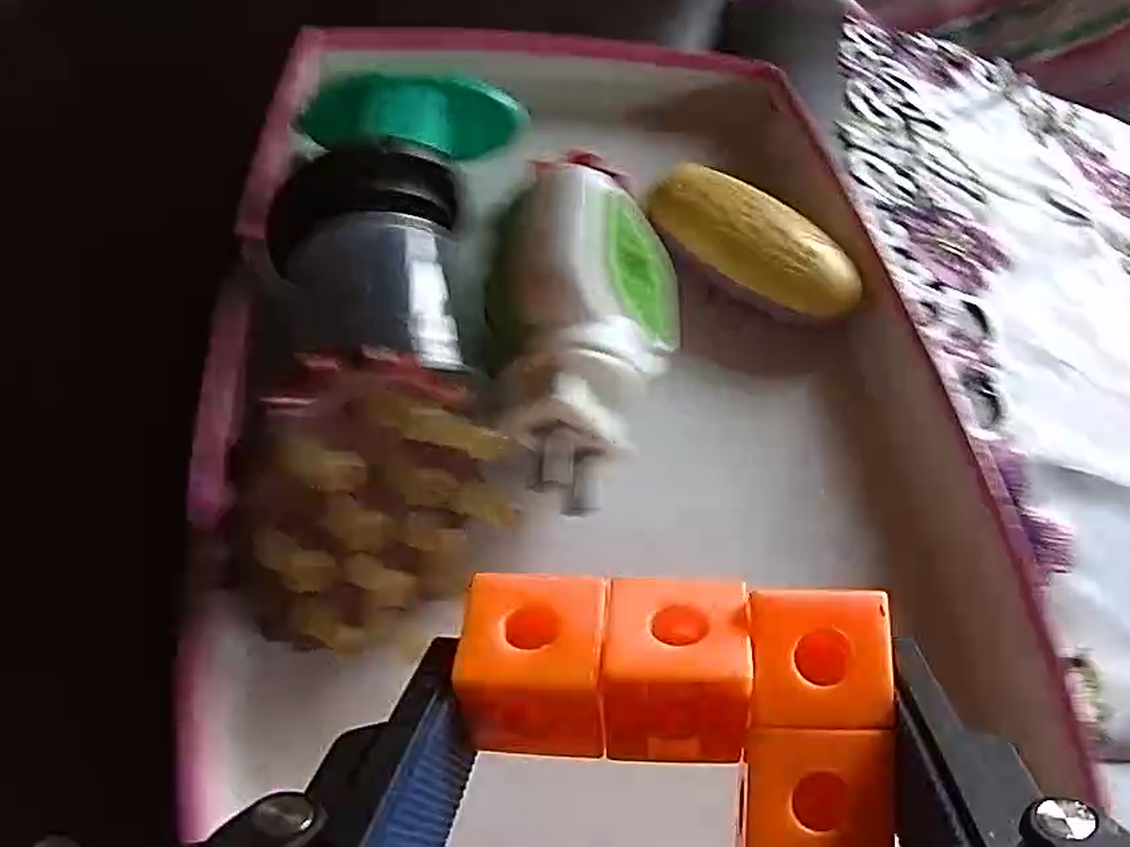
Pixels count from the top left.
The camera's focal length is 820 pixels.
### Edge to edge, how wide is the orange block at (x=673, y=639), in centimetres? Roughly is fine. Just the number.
2

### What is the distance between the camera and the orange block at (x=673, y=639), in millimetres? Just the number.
109

